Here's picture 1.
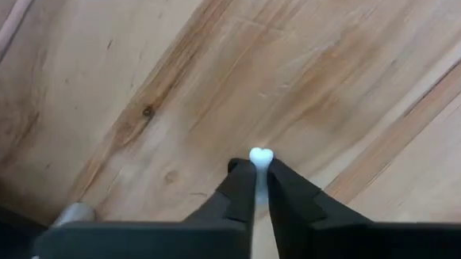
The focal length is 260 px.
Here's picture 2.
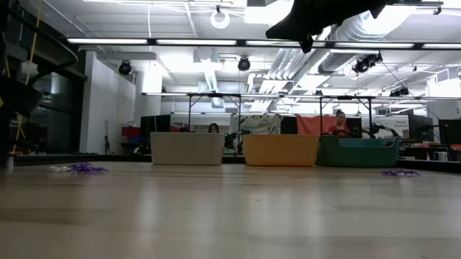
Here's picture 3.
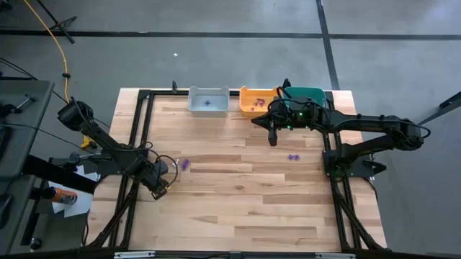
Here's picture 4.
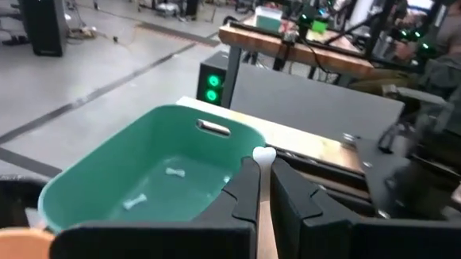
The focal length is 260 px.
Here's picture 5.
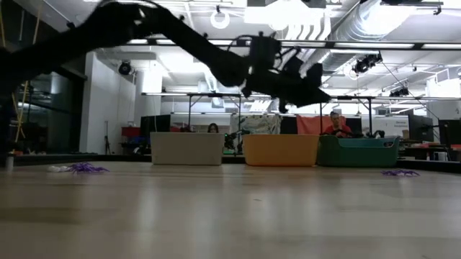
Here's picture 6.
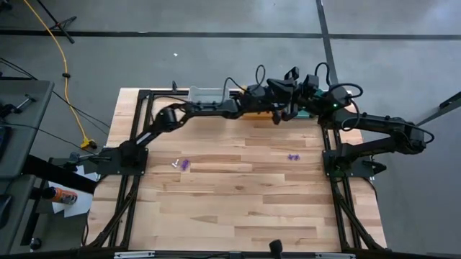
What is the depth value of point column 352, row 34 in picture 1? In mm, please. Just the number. 82
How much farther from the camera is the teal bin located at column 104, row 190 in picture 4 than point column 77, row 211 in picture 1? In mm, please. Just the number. 152
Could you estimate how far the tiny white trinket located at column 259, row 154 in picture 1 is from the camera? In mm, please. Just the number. 97
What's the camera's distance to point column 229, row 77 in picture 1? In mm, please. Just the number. 86
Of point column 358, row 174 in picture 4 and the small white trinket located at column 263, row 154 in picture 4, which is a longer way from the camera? point column 358, row 174 in picture 4
